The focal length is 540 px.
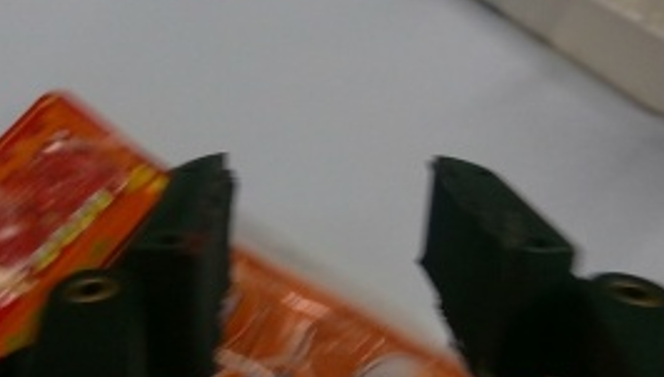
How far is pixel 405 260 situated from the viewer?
0.880 feet

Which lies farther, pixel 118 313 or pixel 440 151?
pixel 440 151

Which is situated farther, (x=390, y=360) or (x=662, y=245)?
(x=662, y=245)

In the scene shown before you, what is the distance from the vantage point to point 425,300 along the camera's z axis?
0.255 meters

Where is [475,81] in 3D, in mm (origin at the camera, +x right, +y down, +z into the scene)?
(99, -75, 391)

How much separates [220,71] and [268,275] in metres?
0.157

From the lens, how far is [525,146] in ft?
1.158

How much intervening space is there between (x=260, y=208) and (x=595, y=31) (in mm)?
294

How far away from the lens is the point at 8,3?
0.332 meters

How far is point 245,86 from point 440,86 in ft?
0.444

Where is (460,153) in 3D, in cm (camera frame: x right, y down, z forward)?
(7.6, -2.1, 33.4)

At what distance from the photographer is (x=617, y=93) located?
42.2cm

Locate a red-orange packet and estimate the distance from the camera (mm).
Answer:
(3, 233), 212 mm

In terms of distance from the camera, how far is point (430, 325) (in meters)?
0.247

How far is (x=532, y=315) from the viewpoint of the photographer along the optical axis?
0.259 feet

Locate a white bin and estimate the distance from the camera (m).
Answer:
(627, 33), 0.394 m

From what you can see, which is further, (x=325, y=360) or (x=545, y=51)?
(x=545, y=51)

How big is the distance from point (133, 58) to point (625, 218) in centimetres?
30.6

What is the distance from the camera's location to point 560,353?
0.078 meters
